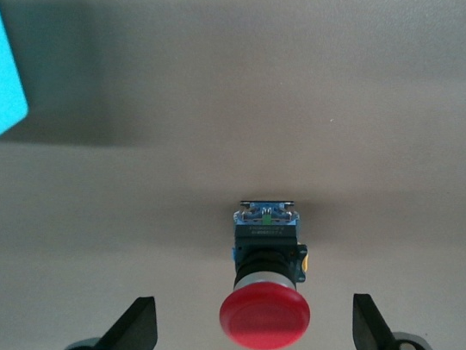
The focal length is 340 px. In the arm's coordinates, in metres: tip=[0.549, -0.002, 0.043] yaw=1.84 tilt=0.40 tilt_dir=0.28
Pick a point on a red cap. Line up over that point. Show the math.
Red cap: pixel (264, 318)
Spot straight below the gripper: (256, 303)
Offset right in the image ≈ 0.004 m
Offset up in the image ≈ 0.005 m (measured parallel to the ground, though from here the point appears below the landing spot)
Image right, in the arm's axes = (cos(yaw), sin(yaw)) = (cos(1.84), sin(1.84)) = (-0.266, 0.964)
Image up, in the arm's axes = (-sin(yaw), cos(yaw)) = (-0.964, -0.266)
Move = offset right * image right + offset up * image up = 0.004 * (-0.266, 0.964) + 0.005 * (-0.964, -0.266) = (-0.006, 0.003) m
New position = tip + move = (0.549, -0.002) + (-0.006, 0.003) = (0.543, 0.001) m
Length of the move = sqrt((-0.006)^2 + 0.003^2) = 0.007 m
Lined up before the move (within 0.02 m)? 0.007 < 0.02, so yes
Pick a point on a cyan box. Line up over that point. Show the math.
Cyan box: pixel (9, 87)
Spot straight below the gripper: (256, 303)
Offset right in the image ≈ -0.110 m
Offset up in the image ≈ 0.100 m
Image right, in the arm's axes = (cos(yaw), sin(yaw)) = (cos(1.84), sin(1.84)) = (-0.266, 0.964)
Image up, in the arm's axes = (-sin(yaw), cos(yaw)) = (-0.964, -0.266)
Move = offset right * image right + offset up * image up = -0.110 * (-0.266, 0.964) + 0.100 * (-0.964, -0.266) = (-0.067, -0.133) m
New position = tip + move = (0.549, -0.002) + (-0.067, -0.133) = (0.482, -0.135) m
Length of the move = sqrt((-0.067)^2 + (-0.133)^2) = 0.149 m
Lined up before the move (within 0.02 m)? 0.149 >= 0.02, so no
